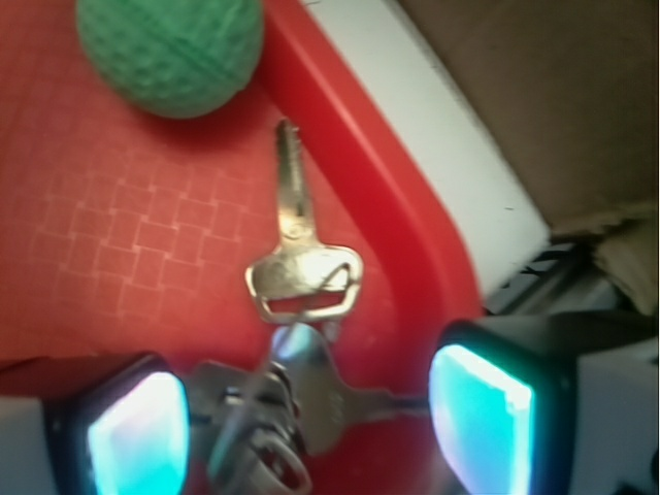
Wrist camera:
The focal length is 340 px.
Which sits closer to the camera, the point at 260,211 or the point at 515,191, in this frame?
The point at 260,211 is the nearer one.
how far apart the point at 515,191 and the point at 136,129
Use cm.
It comes to 12cm.
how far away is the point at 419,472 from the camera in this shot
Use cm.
Looks like 8cm.
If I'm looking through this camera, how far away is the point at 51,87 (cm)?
Approximately 9cm.
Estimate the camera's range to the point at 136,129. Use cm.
About 9cm.
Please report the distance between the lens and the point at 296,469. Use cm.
About 8cm from the camera.
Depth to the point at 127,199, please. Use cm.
About 9cm from the camera.
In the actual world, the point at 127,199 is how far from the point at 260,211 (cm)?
The distance is about 4cm.
